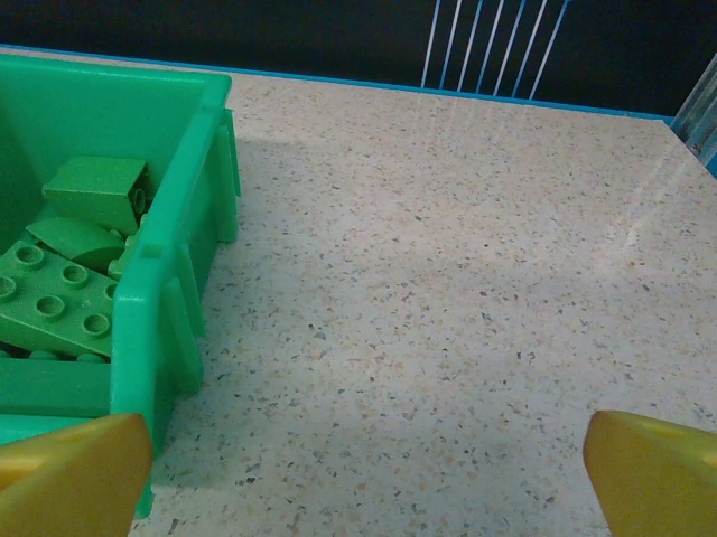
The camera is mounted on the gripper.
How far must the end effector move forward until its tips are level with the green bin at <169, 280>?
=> Approx. 4.6 cm.
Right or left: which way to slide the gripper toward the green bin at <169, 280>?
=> Looks like left.
